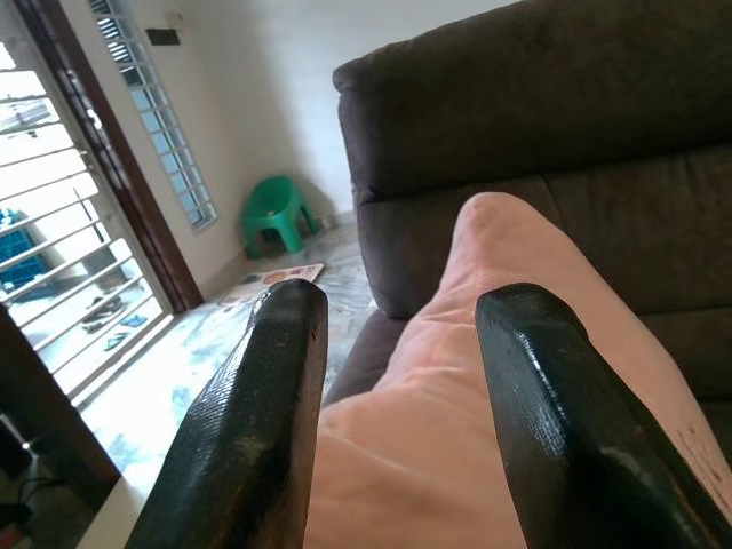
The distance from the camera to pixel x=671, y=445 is 6 centimetres.
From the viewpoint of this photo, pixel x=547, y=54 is 54 centimetres away.
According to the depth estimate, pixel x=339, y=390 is 59 centimetres from the camera.
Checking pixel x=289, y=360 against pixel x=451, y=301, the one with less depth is pixel x=289, y=360.
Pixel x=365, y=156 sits 67 centimetres from the camera.
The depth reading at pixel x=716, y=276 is 54 centimetres.
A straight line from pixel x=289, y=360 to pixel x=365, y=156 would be 63 centimetres long.
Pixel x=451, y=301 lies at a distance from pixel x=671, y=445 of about 29 centimetres.
